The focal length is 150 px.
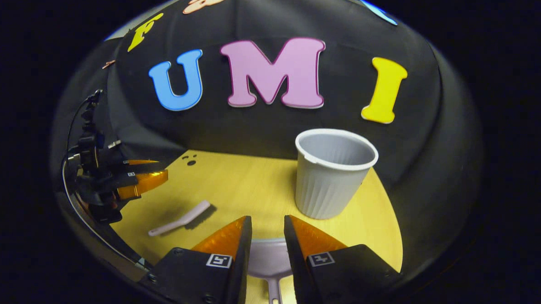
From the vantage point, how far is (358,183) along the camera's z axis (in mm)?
303

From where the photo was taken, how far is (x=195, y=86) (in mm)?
491

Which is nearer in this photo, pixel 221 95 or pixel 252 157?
pixel 221 95

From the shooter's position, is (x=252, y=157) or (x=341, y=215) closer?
(x=341, y=215)

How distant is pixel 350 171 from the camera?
0.887 feet

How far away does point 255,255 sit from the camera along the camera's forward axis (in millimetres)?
287

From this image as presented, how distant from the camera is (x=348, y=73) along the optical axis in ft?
1.24

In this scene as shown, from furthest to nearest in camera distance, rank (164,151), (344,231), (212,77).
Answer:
1. (164,151)
2. (212,77)
3. (344,231)

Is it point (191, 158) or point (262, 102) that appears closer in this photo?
point (262, 102)

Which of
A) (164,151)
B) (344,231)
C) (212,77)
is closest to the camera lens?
(344,231)

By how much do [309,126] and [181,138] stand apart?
69.5 cm

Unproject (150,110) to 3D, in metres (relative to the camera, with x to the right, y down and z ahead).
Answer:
(-0.685, -0.283, 0.595)

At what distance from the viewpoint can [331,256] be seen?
0.204 feet

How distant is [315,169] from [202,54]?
595mm

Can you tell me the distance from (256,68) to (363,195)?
2.139 feet

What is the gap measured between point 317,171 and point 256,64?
16.88 inches

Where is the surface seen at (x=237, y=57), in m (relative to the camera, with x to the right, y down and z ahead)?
(-0.109, -0.375, 0.399)

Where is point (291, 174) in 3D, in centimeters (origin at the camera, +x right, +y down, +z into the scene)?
(8.9, 11.0, 60.8)

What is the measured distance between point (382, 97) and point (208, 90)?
2.247ft

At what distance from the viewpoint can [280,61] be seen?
15.65 inches

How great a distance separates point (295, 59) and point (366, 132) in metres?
0.43

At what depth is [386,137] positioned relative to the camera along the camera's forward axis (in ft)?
1.62

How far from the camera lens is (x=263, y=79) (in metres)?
0.45
